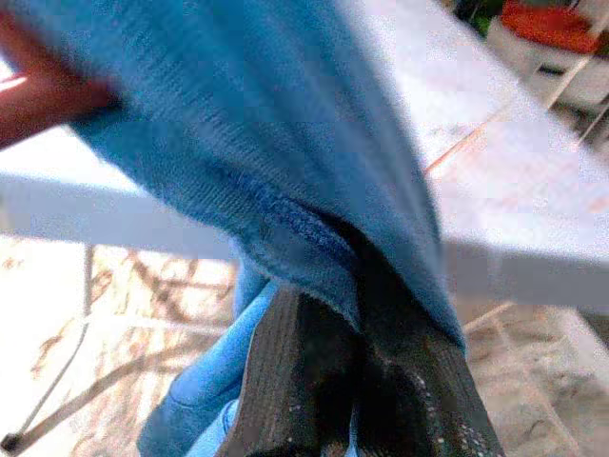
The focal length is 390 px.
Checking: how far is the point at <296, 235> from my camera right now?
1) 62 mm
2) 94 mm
1) 62 mm
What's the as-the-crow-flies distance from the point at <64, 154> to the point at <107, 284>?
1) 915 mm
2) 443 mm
1) 915 mm
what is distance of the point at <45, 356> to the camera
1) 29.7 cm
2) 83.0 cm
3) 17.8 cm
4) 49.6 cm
2) 83.0 cm
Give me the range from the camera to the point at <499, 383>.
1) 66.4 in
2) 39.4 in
2) 39.4 in
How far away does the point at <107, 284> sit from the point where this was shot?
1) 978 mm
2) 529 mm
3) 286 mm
1) 978 mm
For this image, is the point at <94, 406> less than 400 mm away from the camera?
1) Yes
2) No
2) No
